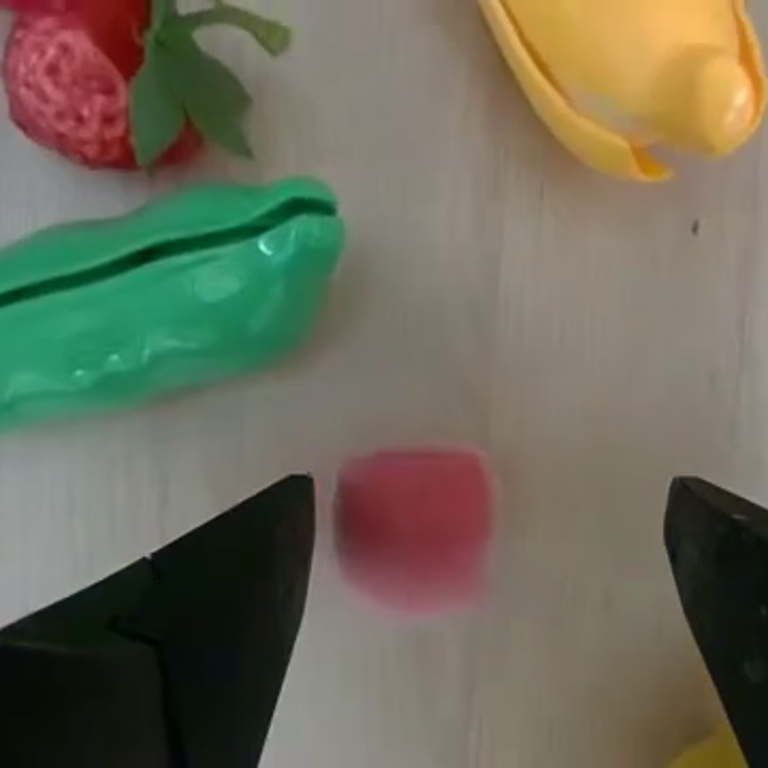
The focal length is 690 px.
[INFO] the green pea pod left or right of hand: left
